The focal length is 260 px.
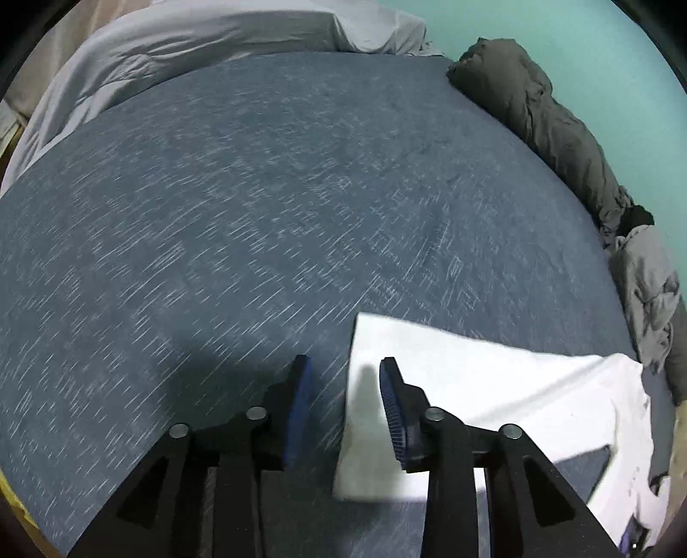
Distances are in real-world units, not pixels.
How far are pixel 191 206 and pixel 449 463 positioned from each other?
18.5 centimetres

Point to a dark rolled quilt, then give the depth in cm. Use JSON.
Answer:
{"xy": [536, 120], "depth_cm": 41.1}

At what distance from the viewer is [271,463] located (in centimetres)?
6.3

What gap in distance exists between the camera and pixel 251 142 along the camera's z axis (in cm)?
18.2

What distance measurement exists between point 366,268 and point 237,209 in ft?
0.30

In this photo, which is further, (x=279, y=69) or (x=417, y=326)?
(x=279, y=69)

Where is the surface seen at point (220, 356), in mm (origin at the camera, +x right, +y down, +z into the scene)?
(-61, 32, 118)

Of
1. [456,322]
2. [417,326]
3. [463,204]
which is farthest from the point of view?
[463,204]

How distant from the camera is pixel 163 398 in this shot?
0.10 meters

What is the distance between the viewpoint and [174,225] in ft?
0.45

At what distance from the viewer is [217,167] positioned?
16.2 centimetres

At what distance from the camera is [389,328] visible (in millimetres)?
147

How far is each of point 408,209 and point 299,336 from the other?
13.6 centimetres

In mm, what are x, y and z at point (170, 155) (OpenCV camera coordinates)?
(-137, -107, 154)

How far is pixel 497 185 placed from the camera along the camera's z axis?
294 millimetres

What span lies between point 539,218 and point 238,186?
15.77 inches

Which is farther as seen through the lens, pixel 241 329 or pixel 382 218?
pixel 382 218

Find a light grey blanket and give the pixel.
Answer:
(194,37)

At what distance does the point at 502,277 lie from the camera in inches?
8.36
